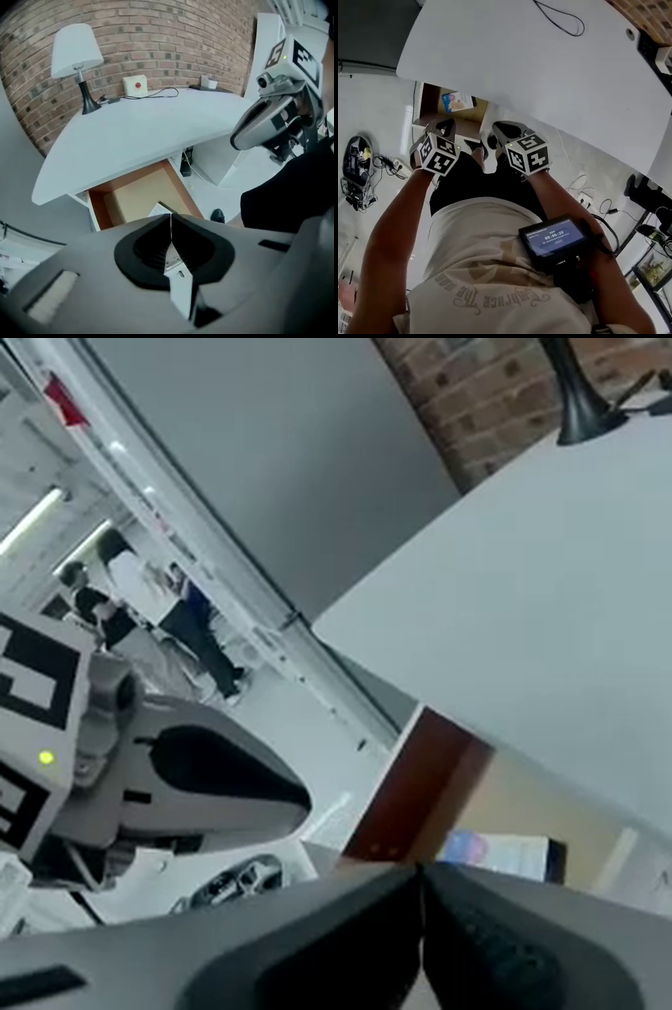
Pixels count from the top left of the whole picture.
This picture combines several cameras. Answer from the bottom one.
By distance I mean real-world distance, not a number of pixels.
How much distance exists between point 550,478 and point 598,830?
37.1 centimetres

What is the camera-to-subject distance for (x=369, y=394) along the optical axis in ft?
2.39

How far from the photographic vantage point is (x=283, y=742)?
6.926 feet

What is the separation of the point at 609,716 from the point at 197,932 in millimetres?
145

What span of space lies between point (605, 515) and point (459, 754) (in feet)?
1.18

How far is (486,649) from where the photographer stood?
204 millimetres

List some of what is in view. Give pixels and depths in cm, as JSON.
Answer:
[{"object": "packet", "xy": [499, 858], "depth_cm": 35.4}]

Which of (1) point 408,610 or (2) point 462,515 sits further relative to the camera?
(2) point 462,515

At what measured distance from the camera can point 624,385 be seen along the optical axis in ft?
1.32

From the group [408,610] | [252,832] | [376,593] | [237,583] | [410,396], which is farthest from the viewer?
[410,396]

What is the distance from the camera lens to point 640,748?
0.336ft

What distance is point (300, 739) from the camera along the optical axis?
2.00 m

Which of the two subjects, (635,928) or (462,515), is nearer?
(635,928)

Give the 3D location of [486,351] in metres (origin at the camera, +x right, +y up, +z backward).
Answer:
(0.253, 0.627, -0.568)

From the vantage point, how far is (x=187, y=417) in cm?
63.5

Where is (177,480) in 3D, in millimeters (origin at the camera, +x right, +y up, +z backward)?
(-298, 345, -657)

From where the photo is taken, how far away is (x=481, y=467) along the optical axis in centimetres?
81.7

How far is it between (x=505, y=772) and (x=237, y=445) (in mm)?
727
